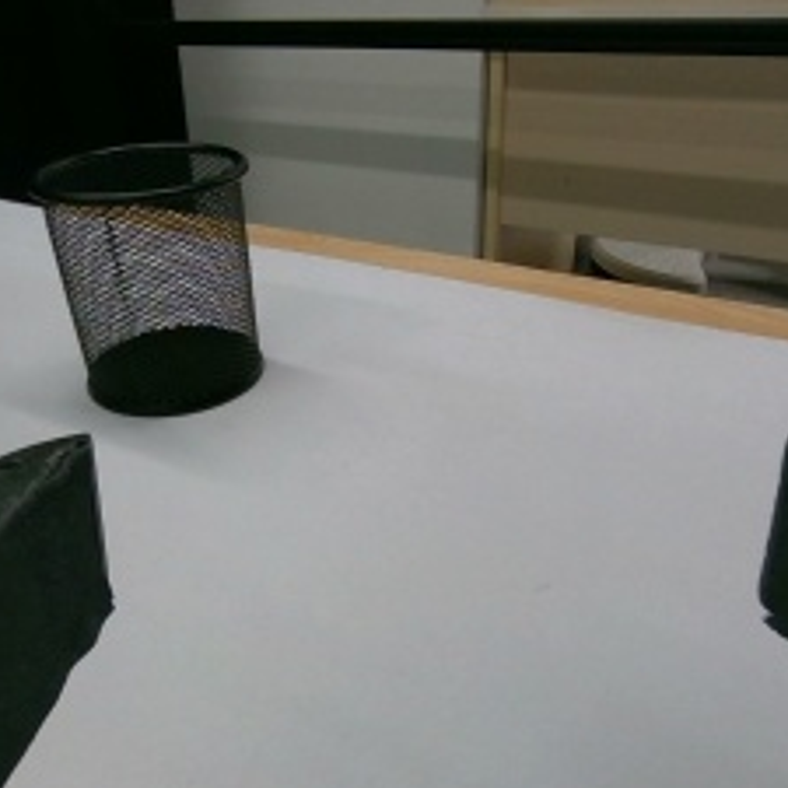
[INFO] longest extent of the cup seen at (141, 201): 5 inches
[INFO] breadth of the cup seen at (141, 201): 3 inches
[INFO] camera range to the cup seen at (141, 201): 11 inches
